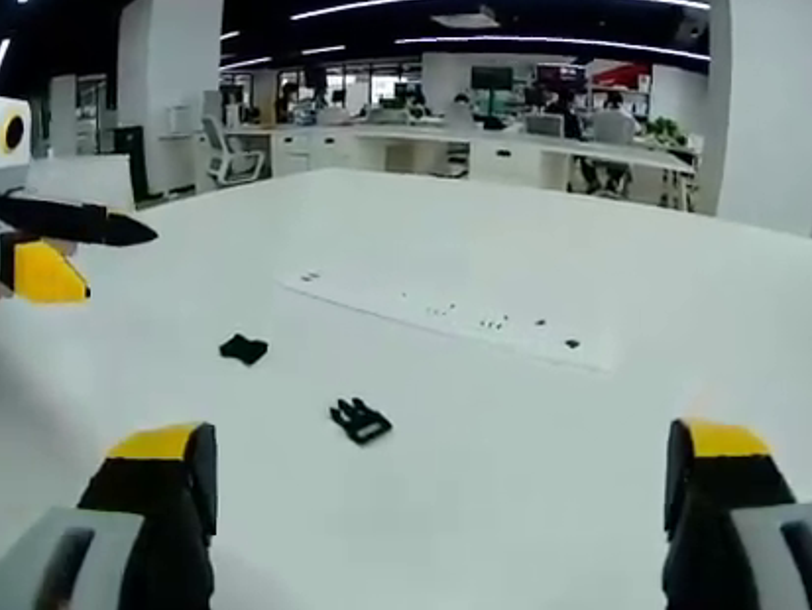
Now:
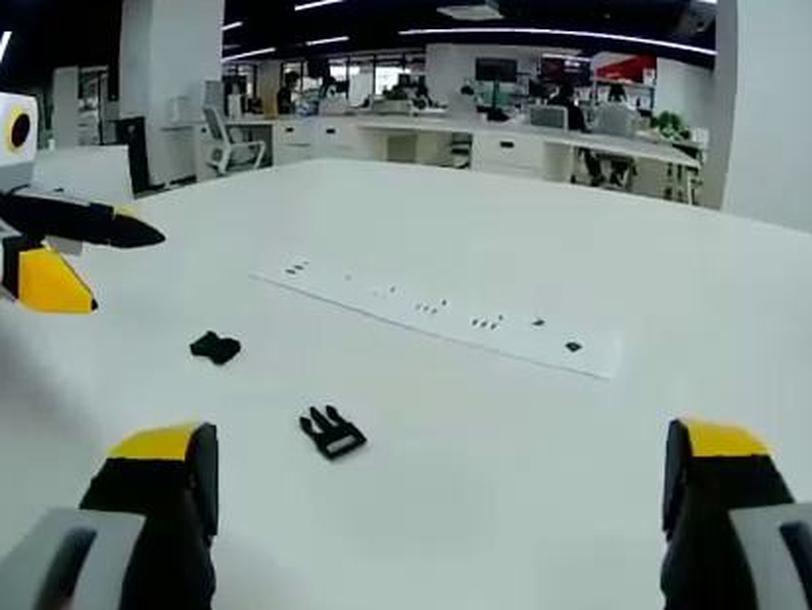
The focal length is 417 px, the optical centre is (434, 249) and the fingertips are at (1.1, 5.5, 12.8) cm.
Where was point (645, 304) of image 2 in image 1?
[640, 304]
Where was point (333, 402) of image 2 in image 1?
[358, 394]
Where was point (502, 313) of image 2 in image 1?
[507, 314]
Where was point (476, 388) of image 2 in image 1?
[487, 380]
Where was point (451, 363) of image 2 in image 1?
[462, 359]
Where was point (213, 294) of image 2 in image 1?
[233, 300]
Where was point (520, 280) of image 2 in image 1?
[521, 282]
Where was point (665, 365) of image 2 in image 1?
[660, 359]
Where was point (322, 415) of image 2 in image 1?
[350, 405]
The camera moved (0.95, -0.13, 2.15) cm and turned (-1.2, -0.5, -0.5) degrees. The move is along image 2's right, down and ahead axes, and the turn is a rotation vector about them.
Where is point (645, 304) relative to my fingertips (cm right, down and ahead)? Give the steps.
Match in image 1: (640, 304)
Lens distortion: too large to triangulate
Depth: about 29.7 cm
Right of the camera: about 16.7 cm
Down from the camera: about 4.3 cm
From the fingertips = (right, down, depth) - fingertips = (16.7, 4.3, 29.7) - (1.1, 5.5, 12.8) = (15.6, -1.2, 16.9) cm
Between the fingers? no
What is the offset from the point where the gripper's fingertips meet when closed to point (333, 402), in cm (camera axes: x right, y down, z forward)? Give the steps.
Match in image 1: (358, 394)
Lens distortion: small
Corrected for the turn = (358, 394) rotated by (1.2, 0.5, 0.5) degrees = (361, 383)
Parallax in x = 361 - 333 = 28 px
Pixels from centre = 361 - 434 = -73 px
Depth = (focal length * move right - pixels from centre * move ahead) / parallax = (417 * 0.95 - (-73) * 2.15) / 28 = (396.15 - (-156.95)) / 28 = 553.1 / 28 = 19.8 cm
Right of the camera: about -5.2 cm
Down from the camera: about 7.8 cm
From the fingertips = (right, down, depth) - fingertips = (-5.2, 7.8, 19.8) - (1.1, 5.5, 12.8) = (-6.3, 2.3, 7.0) cm
Between the fingers? no
